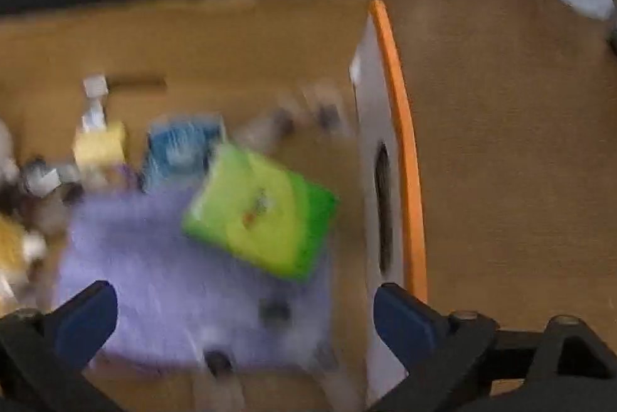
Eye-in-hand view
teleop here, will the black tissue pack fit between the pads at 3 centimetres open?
I don't see a black tissue pack.
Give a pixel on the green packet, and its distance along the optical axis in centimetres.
(258, 215), 22 centimetres
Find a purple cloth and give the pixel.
(146, 265)
